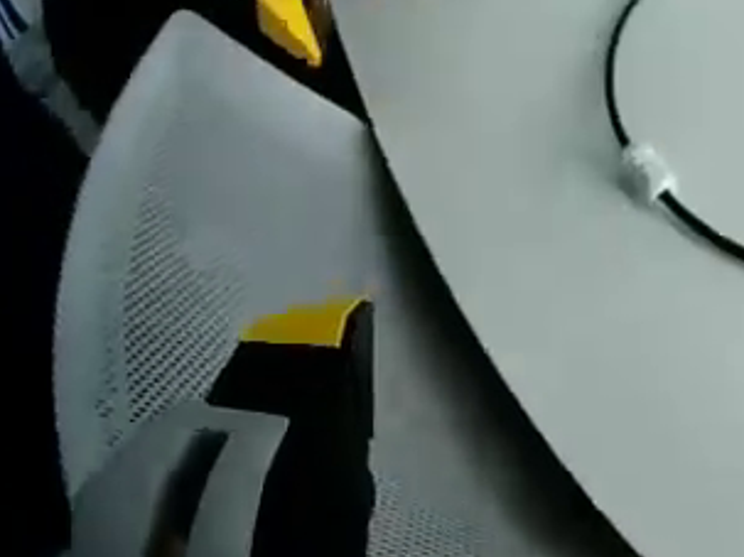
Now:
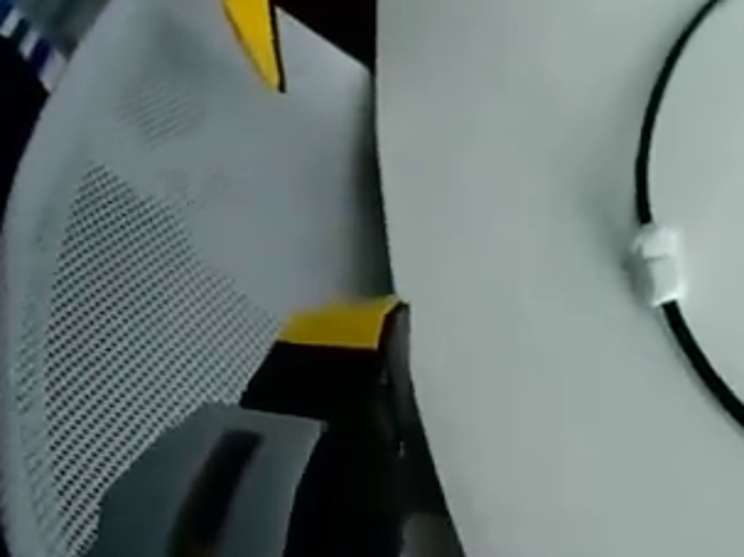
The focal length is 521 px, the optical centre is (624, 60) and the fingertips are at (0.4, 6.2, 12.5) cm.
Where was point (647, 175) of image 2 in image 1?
[618, 114]
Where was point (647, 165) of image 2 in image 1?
[616, 108]
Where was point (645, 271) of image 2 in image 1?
[639, 178]
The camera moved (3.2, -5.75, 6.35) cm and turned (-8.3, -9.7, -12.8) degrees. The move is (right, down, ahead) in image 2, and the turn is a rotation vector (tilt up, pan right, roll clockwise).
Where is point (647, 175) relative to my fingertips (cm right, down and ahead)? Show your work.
Same point in image 1: (618, 114)
Lens distortion: small
Corrected for the turn = (618, 114) rotated by (8.3, 9.7, 12.8) degrees = (703, 46)
Parallax in y = 46 - 175 = -129 px
Pixels from centre = 46 - 60 = -14 px
Depth = (focal length · move down - pixels from centre · move ahead) / parallax = (521 · (-5.75) - (-14) · 6.35) / (-129) = (-2995.75 - (-88.9)) / (-129) = -2906.85 / (-129) = 22.5 cm
Right of the camera = (x - centre x) · depth / focal length = (647 - 624) · 22.5 / 521 = 1.0 cm
Down from the camera = (y - centre y) · depth / focal length = (175 - 60) · 22.5 / 521 = 5.0 cm
From the fingertips = (right, down, depth) - fingertips = (1.0, 5.0, 22.5) - (0.4, 6.2, 12.5) = (0.6, -1.2, 10.0) cm
Is that point where the fingertips would close? no
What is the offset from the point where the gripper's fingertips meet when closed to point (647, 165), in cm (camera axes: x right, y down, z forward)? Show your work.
Same point in image 1: (616, 108)
Lens distortion: small
Corrected for the turn = (616, 108) rotated by (8.3, 9.7, 12.8) degrees = (702, 40)
Parallax in y = 40 - 165 = -125 px
Pixels from centre = 40 - 60 = -20 px
Depth = (focal length · move down - pixels from centre · move ahead) / parallax = (521 · (-5.75) - (-20) · 6.35) / (-125) = (-2995.75 - (-127)) / (-125) = -2868.75 / (-125) = 22.9 cm
Right of the camera = (x - centre x) · depth / focal length = (647 - 624) · 22.9 / 521 = 1.0 cm
Down from the camera = (y - centre y) · depth / focal length = (165 - 60) · 22.9 / 521 = 4.6 cm
From the fingertips = (right, down, depth) - fingertips = (1.0, 4.6, 22.9) - (0.4, 6.2, 12.5) = (0.6, -1.6, 10.4) cm
Is that point where the fingertips would close? no
